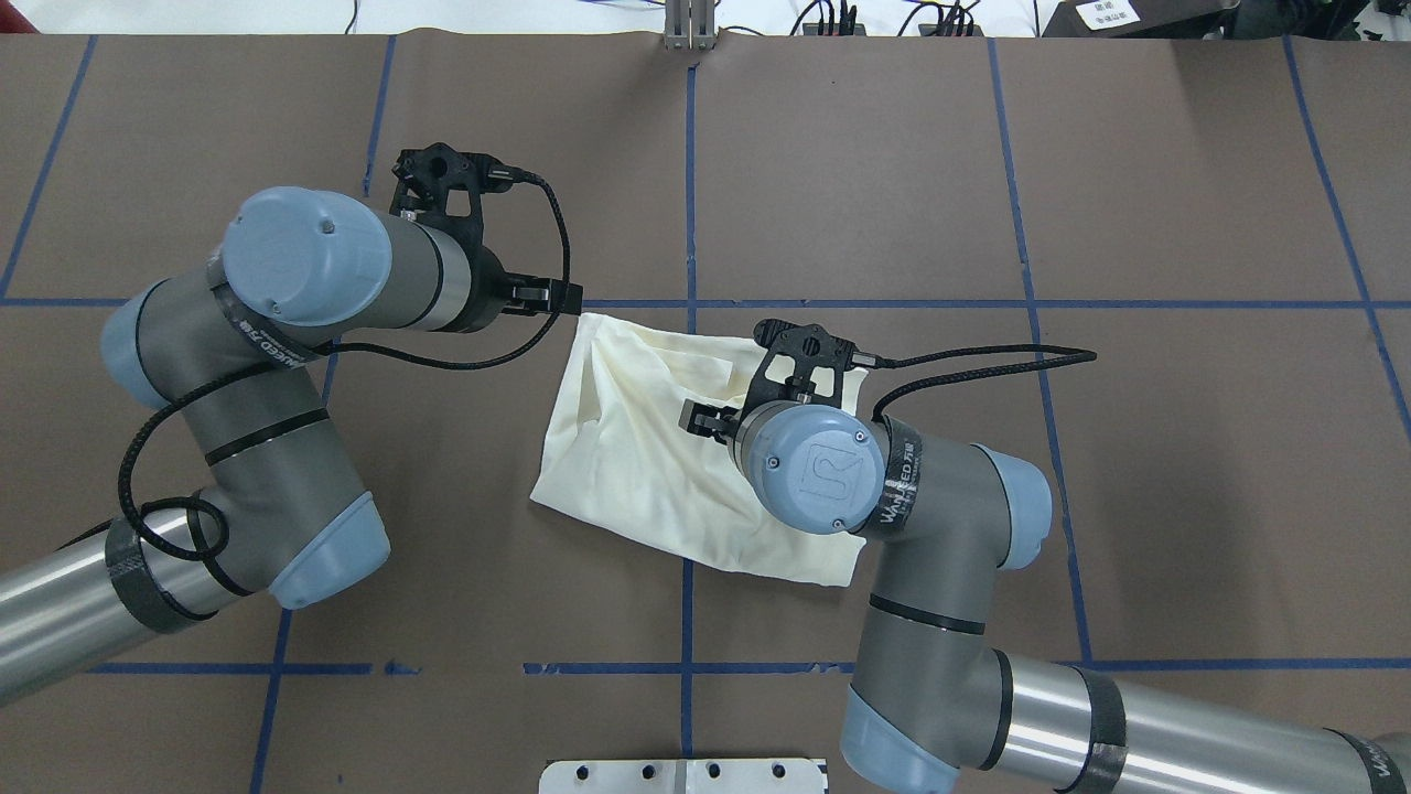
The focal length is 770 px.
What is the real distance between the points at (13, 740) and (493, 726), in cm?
44.8
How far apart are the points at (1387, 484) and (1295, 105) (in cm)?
51.8
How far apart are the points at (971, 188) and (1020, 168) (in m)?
0.071
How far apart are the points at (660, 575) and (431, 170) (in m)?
0.441
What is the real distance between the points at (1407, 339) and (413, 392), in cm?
114.0
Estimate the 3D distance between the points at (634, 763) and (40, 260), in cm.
88.7
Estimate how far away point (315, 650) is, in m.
0.761
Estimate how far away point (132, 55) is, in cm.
102.4
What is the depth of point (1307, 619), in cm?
78.5
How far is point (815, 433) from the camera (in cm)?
45.4
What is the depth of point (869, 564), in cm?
79.5
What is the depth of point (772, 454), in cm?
46.1
